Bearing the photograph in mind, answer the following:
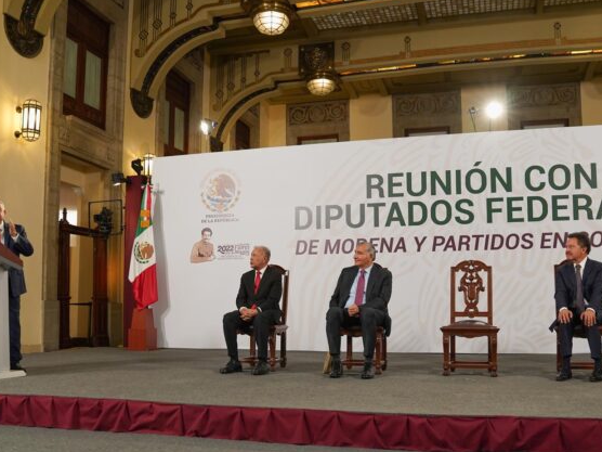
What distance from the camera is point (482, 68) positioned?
404 inches

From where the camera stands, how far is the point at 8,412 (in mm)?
3560

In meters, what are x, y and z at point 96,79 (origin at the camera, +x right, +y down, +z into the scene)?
(-2.74, -1.97, 8.45)

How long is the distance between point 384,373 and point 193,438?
5.91 ft

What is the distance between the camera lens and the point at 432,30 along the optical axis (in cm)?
1020

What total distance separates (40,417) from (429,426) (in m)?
2.17

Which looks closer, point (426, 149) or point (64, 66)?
point (426, 149)

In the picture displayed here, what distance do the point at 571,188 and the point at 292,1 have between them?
14.7ft

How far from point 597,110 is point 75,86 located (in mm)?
8738

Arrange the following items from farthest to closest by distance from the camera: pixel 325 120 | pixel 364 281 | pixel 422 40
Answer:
pixel 325 120
pixel 422 40
pixel 364 281

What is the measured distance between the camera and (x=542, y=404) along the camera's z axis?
3.01 meters

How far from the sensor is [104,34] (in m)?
8.71

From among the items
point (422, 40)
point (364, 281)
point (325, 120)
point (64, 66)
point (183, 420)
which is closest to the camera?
point (183, 420)

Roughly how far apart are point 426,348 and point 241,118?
24.5 feet

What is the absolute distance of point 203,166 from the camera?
22.8 feet

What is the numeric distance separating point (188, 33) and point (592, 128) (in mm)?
5743

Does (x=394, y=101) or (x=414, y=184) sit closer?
(x=414, y=184)

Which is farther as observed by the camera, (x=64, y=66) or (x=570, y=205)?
(x=64, y=66)

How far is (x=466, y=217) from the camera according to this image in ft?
20.0

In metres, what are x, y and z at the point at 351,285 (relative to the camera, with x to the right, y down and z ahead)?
(0.39, 0.46, 4.69)

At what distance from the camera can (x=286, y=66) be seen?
10.7 metres

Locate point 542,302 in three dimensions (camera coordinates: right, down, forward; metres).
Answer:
(2.36, 0.75, 5.84)

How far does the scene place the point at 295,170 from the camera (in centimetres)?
664
